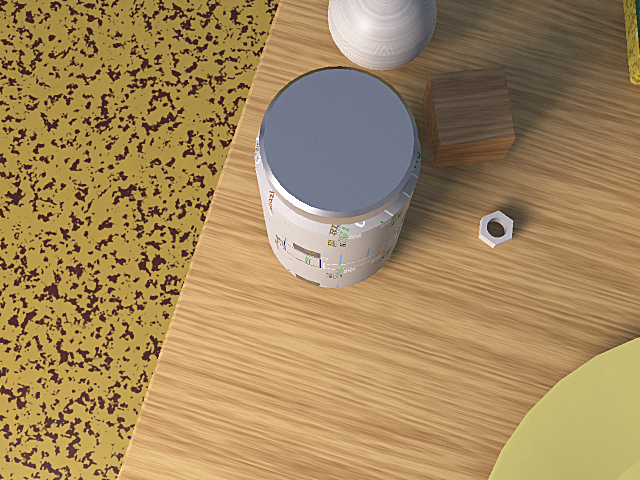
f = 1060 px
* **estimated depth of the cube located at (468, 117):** 53 cm
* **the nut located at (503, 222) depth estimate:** 55 cm
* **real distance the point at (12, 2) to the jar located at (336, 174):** 129 cm
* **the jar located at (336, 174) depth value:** 42 cm
